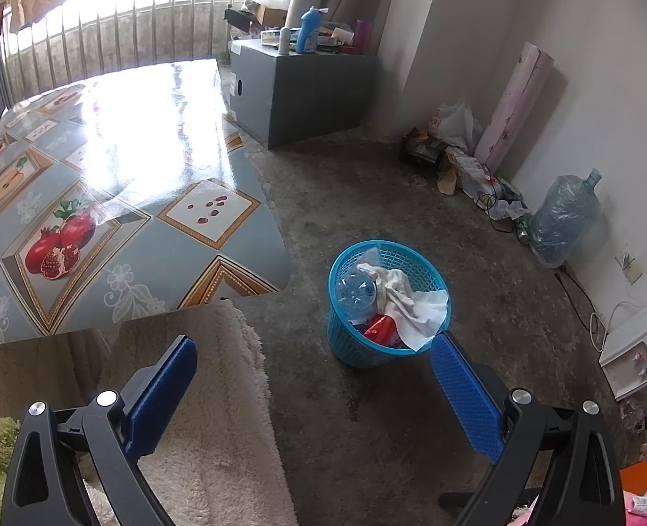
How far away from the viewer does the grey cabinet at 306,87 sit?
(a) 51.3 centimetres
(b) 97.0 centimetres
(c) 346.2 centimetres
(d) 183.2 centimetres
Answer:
b
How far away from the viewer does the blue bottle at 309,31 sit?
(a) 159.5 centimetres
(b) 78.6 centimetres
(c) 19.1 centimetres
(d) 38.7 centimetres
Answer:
b
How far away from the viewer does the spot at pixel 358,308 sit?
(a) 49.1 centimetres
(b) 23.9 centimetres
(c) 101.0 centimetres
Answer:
a
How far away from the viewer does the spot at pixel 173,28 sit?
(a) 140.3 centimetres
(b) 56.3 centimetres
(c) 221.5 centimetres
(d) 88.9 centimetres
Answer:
a
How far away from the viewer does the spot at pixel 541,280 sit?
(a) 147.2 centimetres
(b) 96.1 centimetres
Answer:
b
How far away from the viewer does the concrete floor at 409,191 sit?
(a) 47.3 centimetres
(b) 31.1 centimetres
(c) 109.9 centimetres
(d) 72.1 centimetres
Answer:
c
